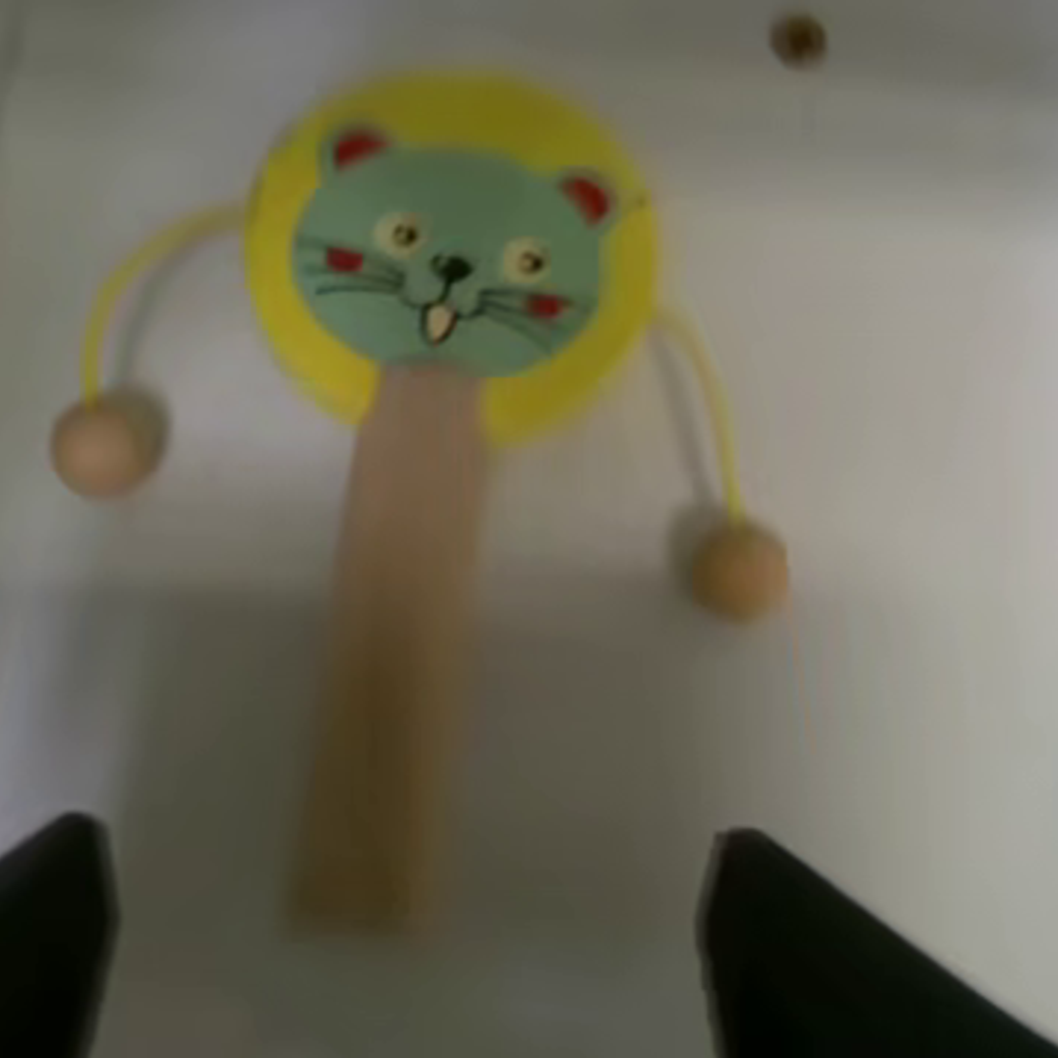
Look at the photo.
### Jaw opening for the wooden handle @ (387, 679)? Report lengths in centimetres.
Around 1.5 cm.

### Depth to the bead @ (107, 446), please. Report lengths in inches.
Around 4.6 in.

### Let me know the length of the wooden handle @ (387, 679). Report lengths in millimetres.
Around 66 mm.

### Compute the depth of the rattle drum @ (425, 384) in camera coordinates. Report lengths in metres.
Around 0.119 m.

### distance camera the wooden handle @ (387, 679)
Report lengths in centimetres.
Around 11.2 cm.

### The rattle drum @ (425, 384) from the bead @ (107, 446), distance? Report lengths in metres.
Around 0.039 m.

